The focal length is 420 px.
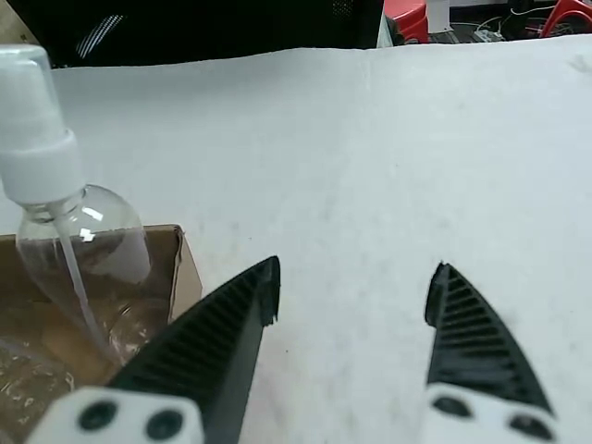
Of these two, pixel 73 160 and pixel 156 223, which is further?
pixel 156 223

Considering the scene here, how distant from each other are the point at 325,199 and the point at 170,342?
0.21 m

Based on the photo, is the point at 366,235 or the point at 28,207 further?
the point at 366,235

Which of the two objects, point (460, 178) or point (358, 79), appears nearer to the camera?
point (460, 178)

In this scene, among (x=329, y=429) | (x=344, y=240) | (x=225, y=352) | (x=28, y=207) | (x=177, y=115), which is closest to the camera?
(x=225, y=352)

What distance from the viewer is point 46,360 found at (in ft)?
0.69

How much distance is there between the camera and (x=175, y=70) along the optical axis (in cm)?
42.7

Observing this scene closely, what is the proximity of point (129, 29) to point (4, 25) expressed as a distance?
0.14 m

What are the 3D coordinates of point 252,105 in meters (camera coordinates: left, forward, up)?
(0.047, 0.379, 0.106)

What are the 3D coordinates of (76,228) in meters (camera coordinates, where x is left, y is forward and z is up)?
(0.075, 0.138, -0.002)

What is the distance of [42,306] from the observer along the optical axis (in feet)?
0.77

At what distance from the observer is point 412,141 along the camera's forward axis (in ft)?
1.10

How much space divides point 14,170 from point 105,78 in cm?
34.8

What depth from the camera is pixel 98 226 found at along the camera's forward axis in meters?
0.14

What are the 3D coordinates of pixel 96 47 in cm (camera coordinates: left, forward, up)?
(23.6, 47.4, 19.8)

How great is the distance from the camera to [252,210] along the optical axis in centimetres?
28.6

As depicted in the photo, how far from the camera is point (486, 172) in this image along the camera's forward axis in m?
0.31

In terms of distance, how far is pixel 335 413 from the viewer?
0.631 ft

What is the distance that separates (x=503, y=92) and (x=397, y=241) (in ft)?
0.71

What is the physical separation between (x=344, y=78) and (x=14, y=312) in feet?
1.09

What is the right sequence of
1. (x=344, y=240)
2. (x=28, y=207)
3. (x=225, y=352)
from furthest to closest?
(x=344, y=240)
(x=28, y=207)
(x=225, y=352)

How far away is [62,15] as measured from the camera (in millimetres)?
445

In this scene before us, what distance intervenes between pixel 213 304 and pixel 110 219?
65mm
